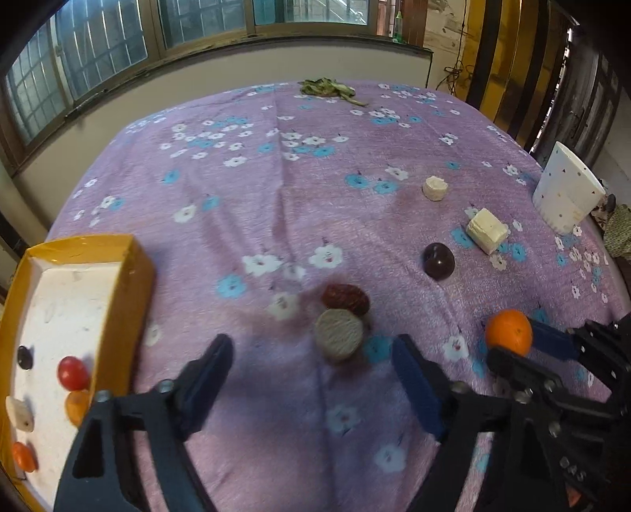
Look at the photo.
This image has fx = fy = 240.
Estimate how far from the lens the spot at 206,116 is.
[A] 19.4 cm
[B] 33.7 cm
[B] 33.7 cm
is the spot at 256,410 further away than 7.3 cm from cam
[A] No
[B] Yes
[B] Yes
Determine whether the spot at 496,202 is positioned at a distance of less than 50 cm from the camera.
[A] Yes
[B] No
[A] Yes
Is the spot at 281,258 out past 20 cm from the camera?
[A] Yes
[B] No
[B] No
What's the camera depth reading for the spot at 450,328?
[A] 4.1 cm
[B] 7.7 cm
[C] 14.3 cm
[C] 14.3 cm
What's the distance to the spot at 381,304 from the camera position?
[A] 15.5 cm
[B] 59.4 cm
[C] 30.4 cm
[A] 15.5 cm
Camera-to-spot at 378,360 range?
[A] 9.4 cm
[B] 6.5 cm
[C] 13.6 cm
[C] 13.6 cm
